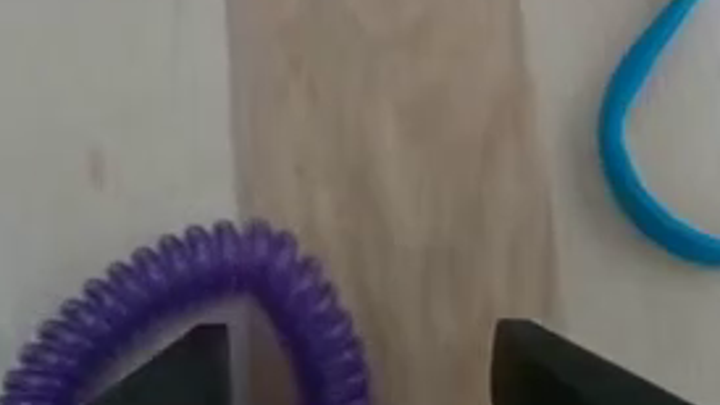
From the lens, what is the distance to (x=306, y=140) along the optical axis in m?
0.123

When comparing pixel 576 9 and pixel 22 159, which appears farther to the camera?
pixel 576 9

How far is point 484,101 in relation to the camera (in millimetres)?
130

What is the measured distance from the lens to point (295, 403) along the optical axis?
11.5cm

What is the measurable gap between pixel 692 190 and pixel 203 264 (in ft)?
0.246

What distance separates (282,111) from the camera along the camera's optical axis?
0.123m

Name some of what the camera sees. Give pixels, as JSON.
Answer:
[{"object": "purple coil band", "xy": [290, 298]}]

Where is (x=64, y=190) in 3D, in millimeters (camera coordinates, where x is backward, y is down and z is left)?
(-114, -2, 41)

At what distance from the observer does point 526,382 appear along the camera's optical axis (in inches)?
3.75

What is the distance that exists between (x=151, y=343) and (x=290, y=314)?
19 mm

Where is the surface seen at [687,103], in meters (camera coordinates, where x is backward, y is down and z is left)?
(-0.136, -0.015, -0.050)

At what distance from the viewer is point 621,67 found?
134 millimetres

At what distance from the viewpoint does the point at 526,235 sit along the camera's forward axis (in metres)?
0.127

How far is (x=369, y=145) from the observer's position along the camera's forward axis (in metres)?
0.125

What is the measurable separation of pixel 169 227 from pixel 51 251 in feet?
0.053

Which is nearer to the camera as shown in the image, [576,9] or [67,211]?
[67,211]

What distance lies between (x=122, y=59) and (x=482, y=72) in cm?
5.3
